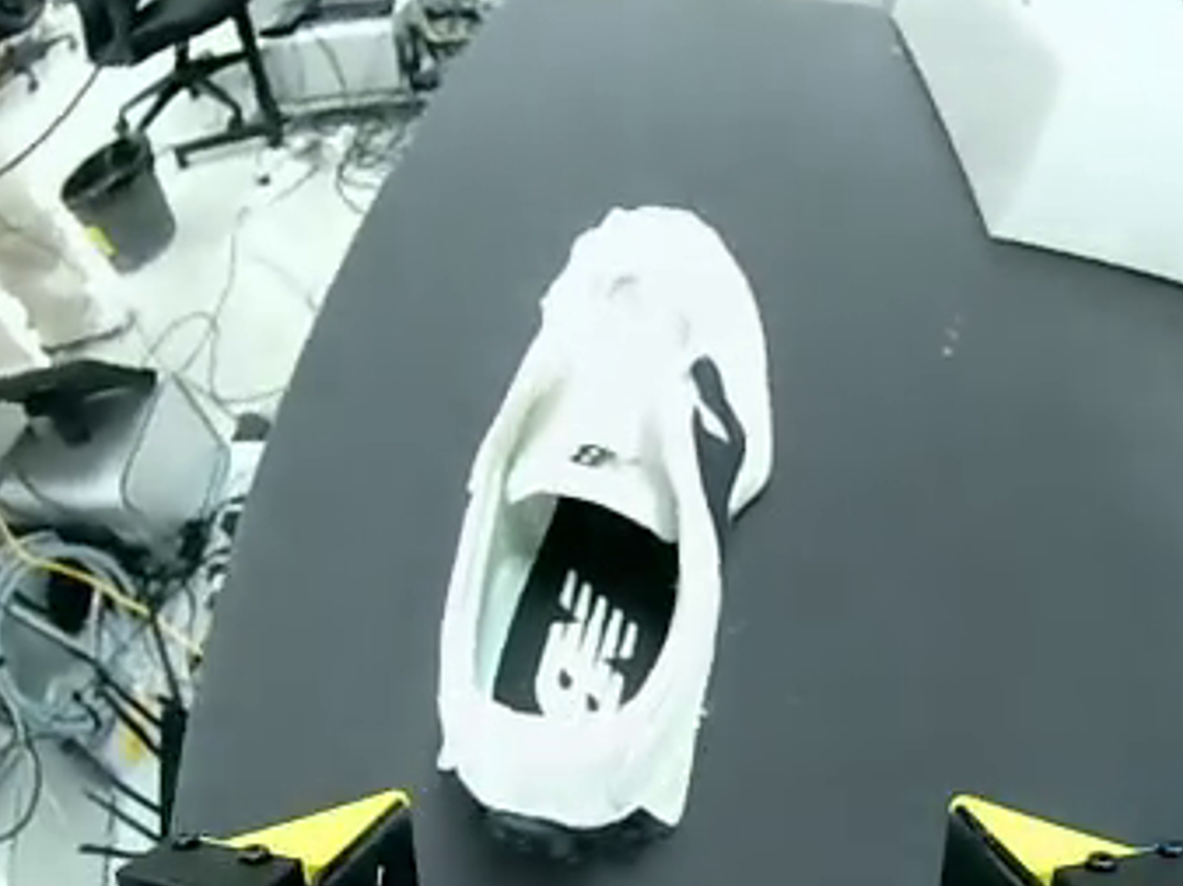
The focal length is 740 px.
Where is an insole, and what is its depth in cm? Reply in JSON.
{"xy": [582, 649], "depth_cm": 24.9}
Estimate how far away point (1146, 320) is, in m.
0.42
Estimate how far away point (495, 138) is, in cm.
44.4
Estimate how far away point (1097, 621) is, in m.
0.32
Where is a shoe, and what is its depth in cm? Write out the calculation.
Location: (628, 443)
Edge pixels: (469, 496), (723, 561)
Size in the image = √((723 − 469)² + (561 − 496)²) = 262 px
Physical size ≈ 8.2 cm
Depth = focal length × physical size ÷ size in the image = 740 × 8.2 ÷ 262 = 23.2 cm
